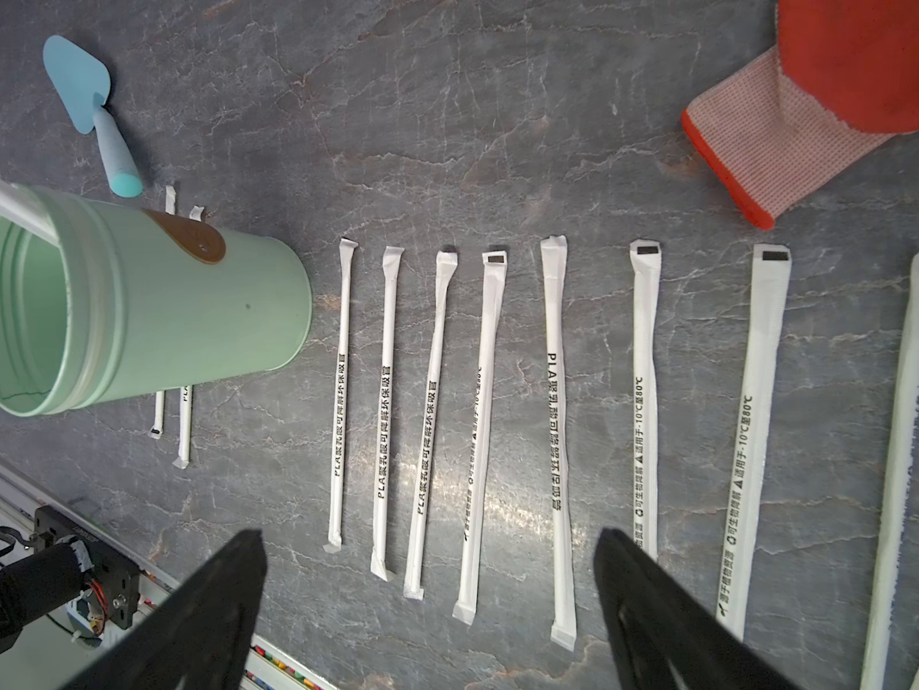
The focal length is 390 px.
measured fingertip distance to the mint-green cup located at (103,317) ... 18 centimeters
the red glove located at (865,75) offset from fingertips ... 19 centimeters right, 11 centimeters up and 14 centimeters forward
